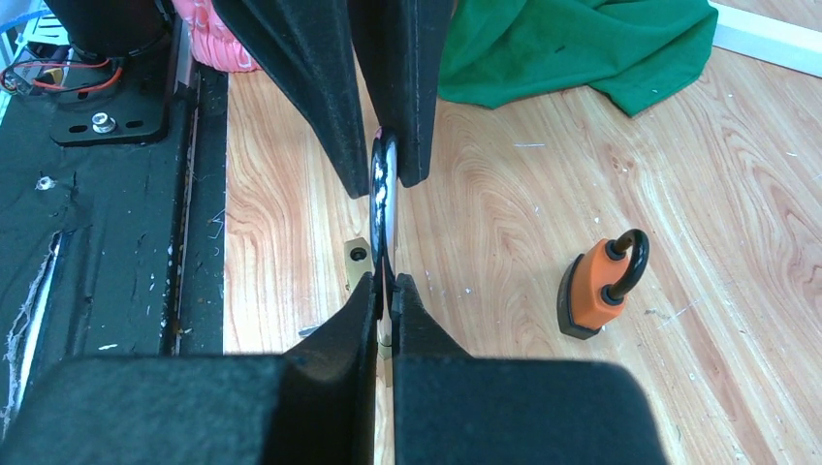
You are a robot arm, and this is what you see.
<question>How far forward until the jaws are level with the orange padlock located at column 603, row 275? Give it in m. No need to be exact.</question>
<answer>0.04 m in the pointing direction.</answer>
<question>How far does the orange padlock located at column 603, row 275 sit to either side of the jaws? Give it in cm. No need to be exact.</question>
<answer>Close to 10 cm right.</answer>
